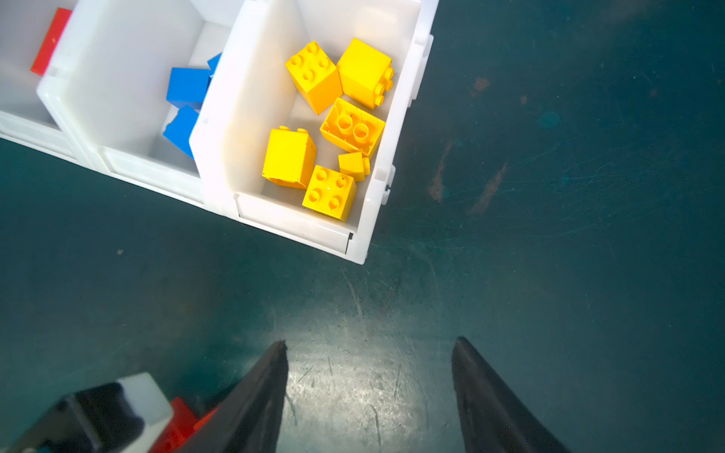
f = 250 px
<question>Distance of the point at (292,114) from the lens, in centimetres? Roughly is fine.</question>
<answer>25 cm</answer>
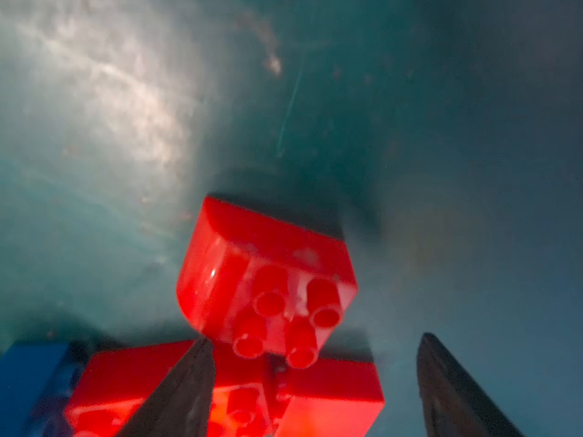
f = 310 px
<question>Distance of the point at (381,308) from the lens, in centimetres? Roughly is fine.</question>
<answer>12 cm</answer>
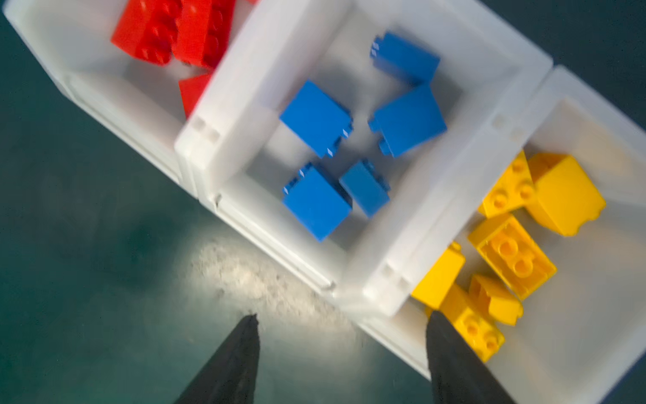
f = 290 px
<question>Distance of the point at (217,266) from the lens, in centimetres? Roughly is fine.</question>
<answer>25 cm</answer>
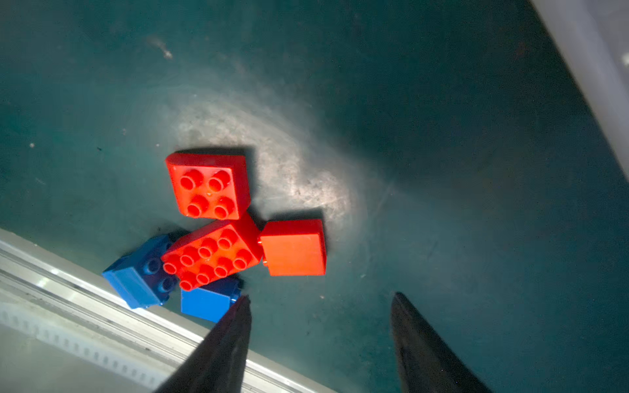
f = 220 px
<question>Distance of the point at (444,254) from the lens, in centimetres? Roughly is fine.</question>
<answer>15 cm</answer>
